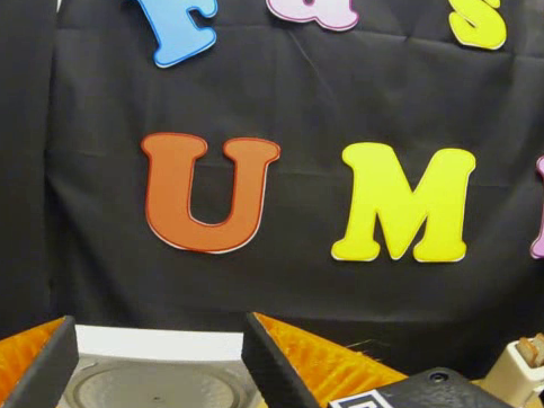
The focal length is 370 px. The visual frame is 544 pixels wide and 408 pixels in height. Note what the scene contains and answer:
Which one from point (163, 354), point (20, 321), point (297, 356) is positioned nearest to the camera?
point (297, 356)

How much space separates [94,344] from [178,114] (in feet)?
2.09

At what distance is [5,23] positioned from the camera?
0.54 m

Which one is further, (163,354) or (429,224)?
(429,224)

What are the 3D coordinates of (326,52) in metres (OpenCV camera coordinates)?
(0.138, -0.371, 0.732)

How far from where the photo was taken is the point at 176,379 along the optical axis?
0.29 metres

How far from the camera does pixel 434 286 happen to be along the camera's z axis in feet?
2.55

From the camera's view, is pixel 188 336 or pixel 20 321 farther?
pixel 20 321

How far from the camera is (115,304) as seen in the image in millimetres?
820

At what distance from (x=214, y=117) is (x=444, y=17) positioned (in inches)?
25.11

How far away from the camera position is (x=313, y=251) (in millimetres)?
786

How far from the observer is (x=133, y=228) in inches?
31.21

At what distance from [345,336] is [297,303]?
156mm

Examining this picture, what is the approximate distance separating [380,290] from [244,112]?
550mm

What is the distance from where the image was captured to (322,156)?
0.77 m

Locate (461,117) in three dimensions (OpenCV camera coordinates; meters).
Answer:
(0.453, -0.201, 0.732)

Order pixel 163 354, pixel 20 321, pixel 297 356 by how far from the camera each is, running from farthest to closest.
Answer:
pixel 20 321 > pixel 163 354 > pixel 297 356

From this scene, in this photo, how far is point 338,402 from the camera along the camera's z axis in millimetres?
82

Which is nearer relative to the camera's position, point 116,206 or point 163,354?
point 163,354

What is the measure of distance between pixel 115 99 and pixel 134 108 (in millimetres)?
55

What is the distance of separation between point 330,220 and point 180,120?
0.42 metres

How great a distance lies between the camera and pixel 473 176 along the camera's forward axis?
0.74 meters

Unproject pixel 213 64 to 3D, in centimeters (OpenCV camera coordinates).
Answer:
(-12.2, -35.9, 75.6)
